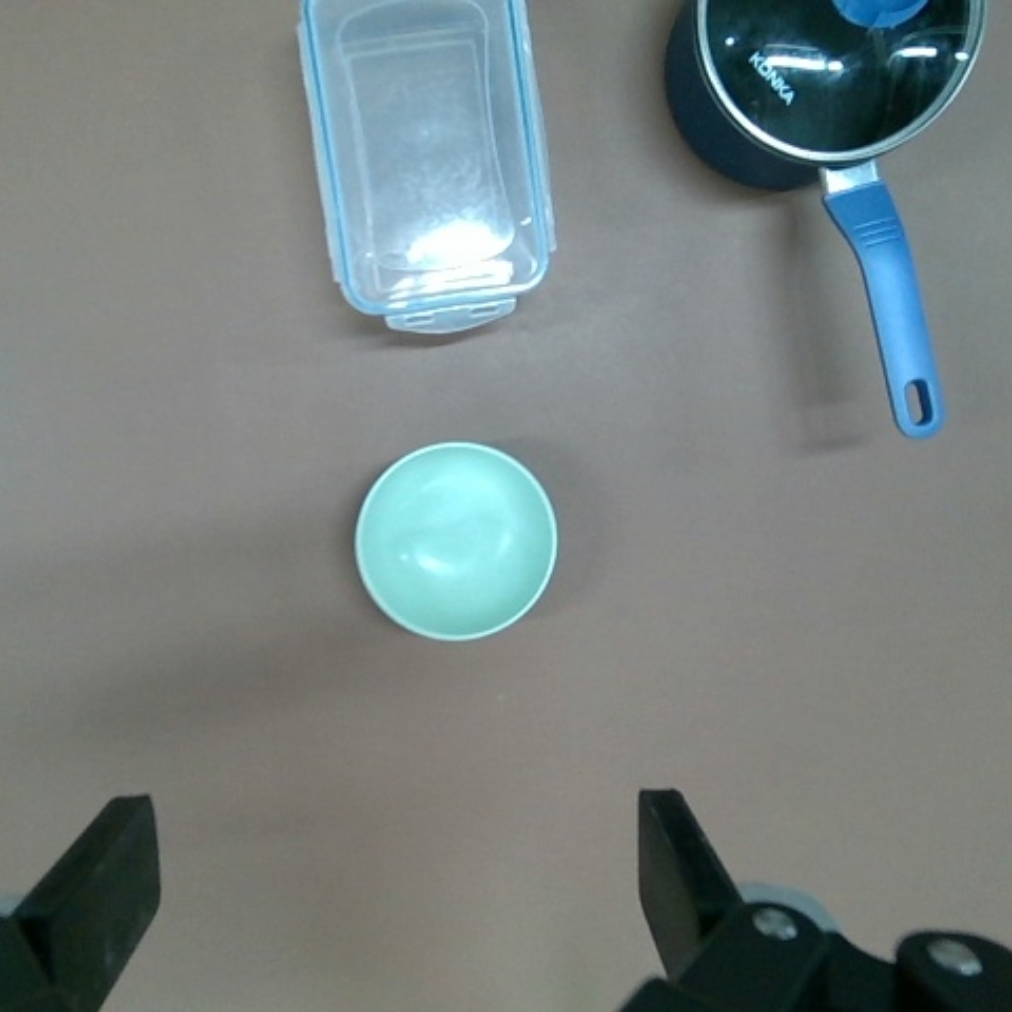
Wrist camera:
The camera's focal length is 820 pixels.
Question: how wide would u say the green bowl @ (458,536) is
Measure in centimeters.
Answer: 14.0 centimeters

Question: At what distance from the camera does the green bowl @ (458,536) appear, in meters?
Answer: 0.590 meters

